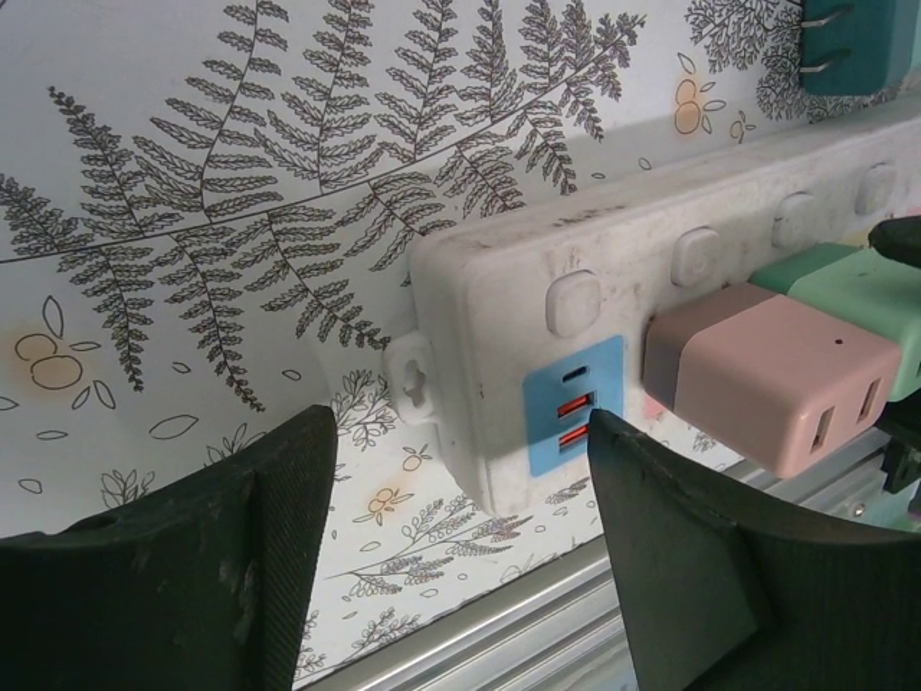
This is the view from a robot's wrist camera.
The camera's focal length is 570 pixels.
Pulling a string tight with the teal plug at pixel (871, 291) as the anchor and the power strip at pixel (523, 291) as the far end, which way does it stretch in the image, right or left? left
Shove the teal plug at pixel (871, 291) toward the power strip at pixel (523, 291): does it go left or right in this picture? left
